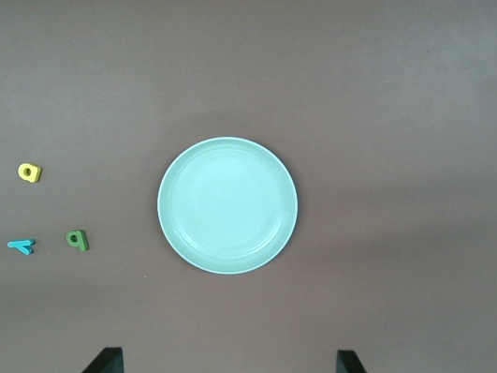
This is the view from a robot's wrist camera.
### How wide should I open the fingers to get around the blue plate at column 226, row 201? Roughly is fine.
20 cm.

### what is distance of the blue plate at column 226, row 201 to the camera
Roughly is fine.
53 cm.

